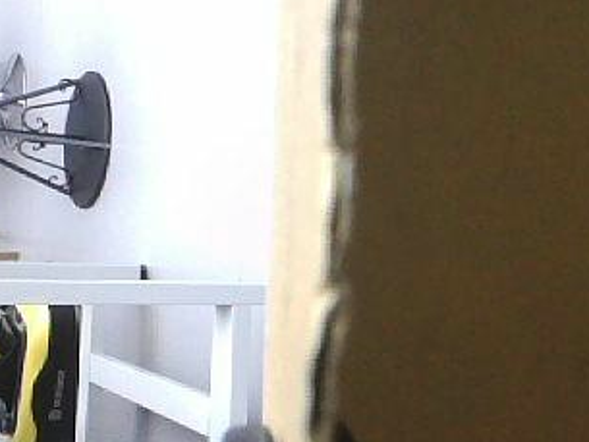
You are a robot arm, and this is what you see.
| the point at (207, 251) range from camera | 252 centimeters |
| est. distance the point at (207, 251) to the point at (207, 271) | 5 centimeters |
| the point at (176, 232) vs the point at (29, 439) nearer | The point at (176, 232) |
| true distance the point at (18, 410) to the point at (29, 439) | 11 centimeters |
| the point at (76, 350) depth | 340 centimeters |
